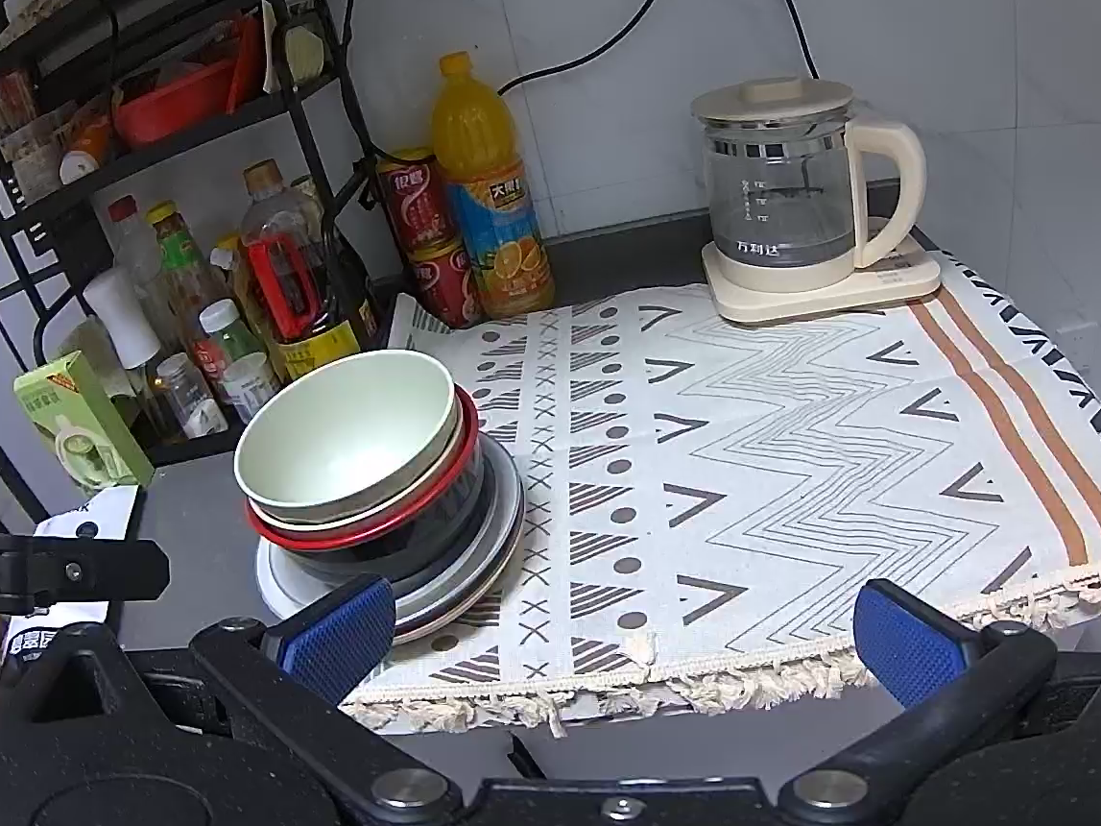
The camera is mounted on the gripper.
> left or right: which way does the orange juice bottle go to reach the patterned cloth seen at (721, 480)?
right
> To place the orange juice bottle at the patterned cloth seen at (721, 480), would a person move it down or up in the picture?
down
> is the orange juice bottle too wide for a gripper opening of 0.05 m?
Yes
